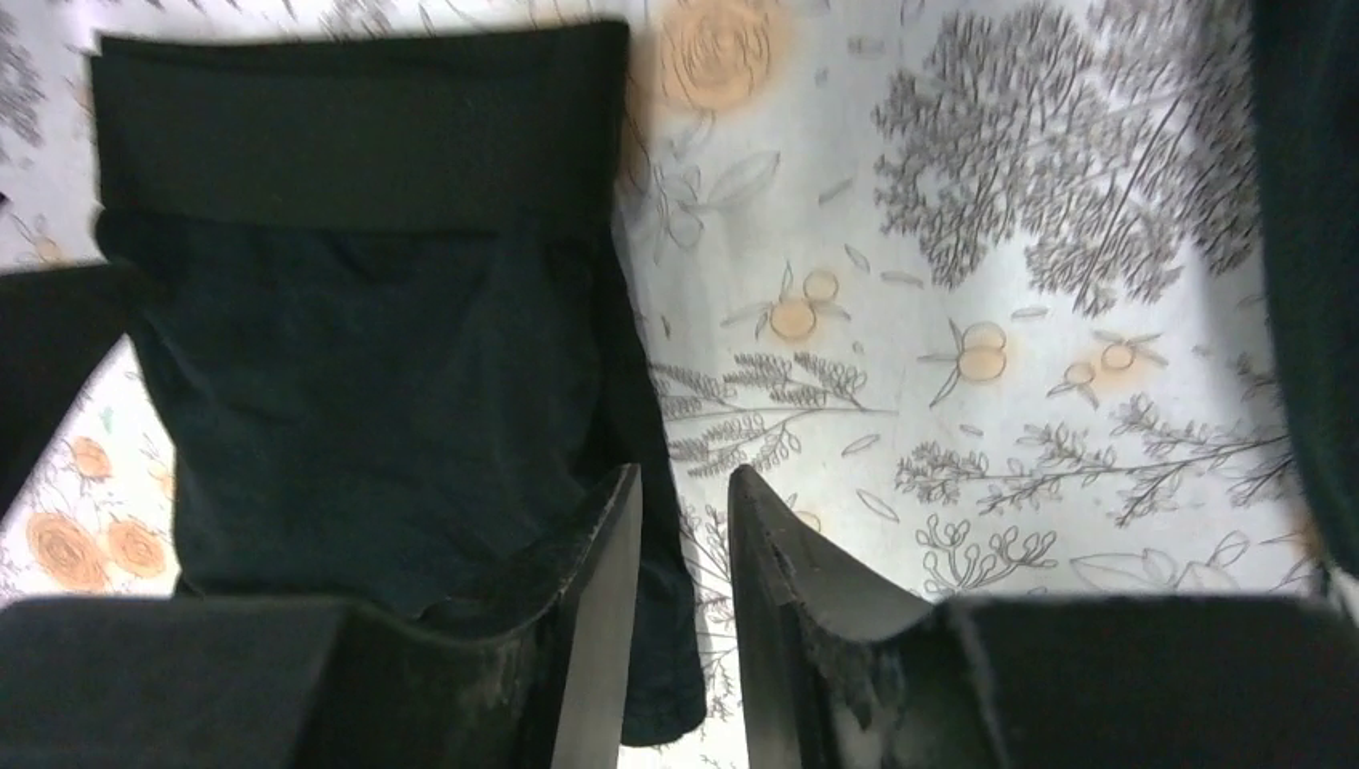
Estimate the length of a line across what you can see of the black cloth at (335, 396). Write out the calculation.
Actual size ≈ 14.0 cm
Edges: (161, 417), (645, 360)
Apparent size = √((645 - 161)² + (417 - 360)²) = 487 px
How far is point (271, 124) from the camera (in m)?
0.176
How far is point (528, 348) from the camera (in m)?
0.176
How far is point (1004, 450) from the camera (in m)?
0.177
